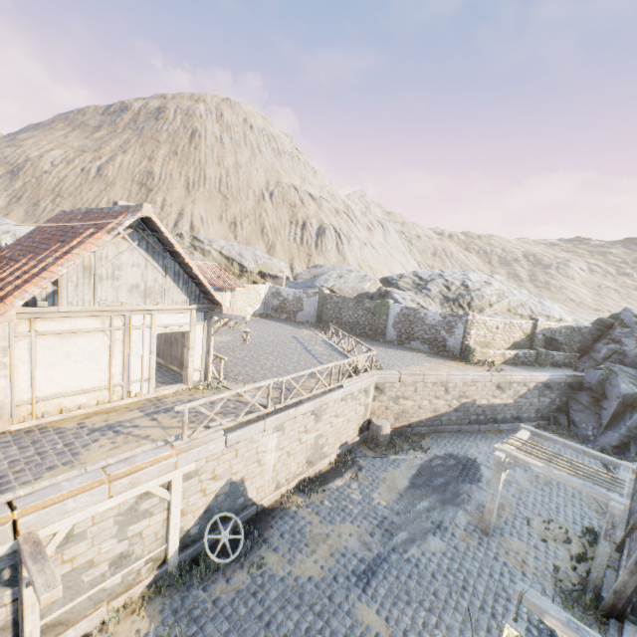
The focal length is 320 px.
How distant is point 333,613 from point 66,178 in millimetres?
70493

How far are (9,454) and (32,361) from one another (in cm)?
220

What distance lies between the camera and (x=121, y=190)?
5441 cm

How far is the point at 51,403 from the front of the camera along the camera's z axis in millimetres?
8594

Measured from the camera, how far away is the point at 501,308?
29.1m

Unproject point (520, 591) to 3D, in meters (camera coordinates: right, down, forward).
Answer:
(3.50, 4.74, 5.53)

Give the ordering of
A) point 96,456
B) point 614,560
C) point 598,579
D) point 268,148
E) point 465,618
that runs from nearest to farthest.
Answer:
point 96,456
point 465,618
point 598,579
point 614,560
point 268,148

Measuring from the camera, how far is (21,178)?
53.5m

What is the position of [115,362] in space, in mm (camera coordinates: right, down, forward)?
(-6161, 1347, 9688)

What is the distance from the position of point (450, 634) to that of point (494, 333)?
1837 cm

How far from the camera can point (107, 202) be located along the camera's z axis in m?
51.8

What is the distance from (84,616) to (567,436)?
23290mm

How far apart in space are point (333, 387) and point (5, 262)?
40.0 feet

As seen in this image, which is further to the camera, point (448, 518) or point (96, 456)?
point (448, 518)

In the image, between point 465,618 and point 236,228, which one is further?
point 236,228

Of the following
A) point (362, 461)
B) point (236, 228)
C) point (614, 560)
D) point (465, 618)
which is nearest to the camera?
point (465, 618)

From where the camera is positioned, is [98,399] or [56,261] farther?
[98,399]

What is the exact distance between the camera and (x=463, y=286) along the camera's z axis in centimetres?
3089

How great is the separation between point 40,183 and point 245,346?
5898 cm

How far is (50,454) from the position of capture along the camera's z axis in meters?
7.27

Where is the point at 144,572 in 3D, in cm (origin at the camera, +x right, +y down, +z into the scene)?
(-420, 615, 770)

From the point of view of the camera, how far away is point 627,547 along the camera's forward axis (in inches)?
374

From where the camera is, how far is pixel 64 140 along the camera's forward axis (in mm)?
66125
